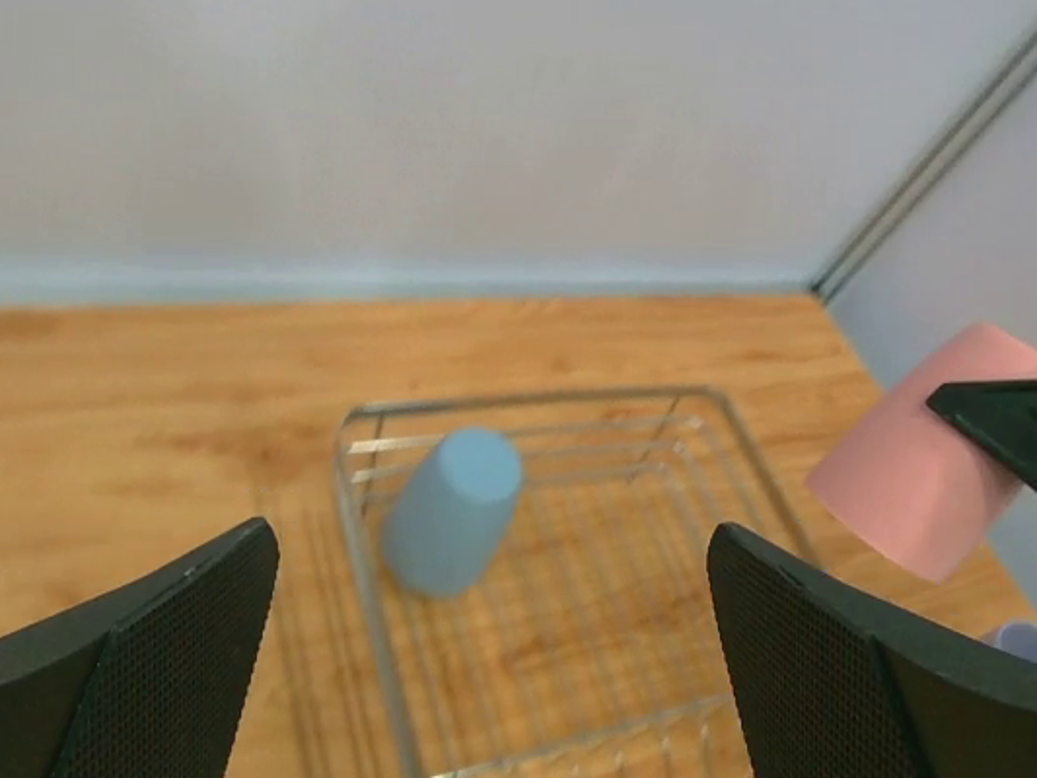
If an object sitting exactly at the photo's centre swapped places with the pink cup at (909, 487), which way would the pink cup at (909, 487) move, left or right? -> left
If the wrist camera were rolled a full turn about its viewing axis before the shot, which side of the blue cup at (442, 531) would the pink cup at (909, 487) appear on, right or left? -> right
